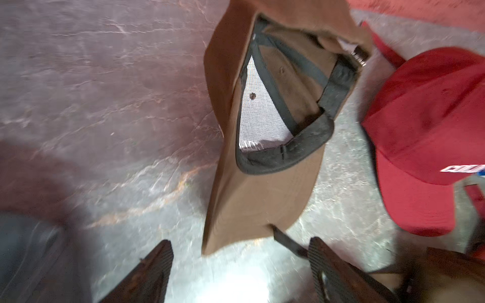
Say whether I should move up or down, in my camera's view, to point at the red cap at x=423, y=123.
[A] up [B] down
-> A
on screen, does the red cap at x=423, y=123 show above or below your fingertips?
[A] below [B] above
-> B
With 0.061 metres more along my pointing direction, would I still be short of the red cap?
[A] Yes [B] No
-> A
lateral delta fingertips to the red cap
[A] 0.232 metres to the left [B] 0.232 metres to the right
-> B
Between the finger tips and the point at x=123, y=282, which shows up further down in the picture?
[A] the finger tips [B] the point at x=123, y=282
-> B
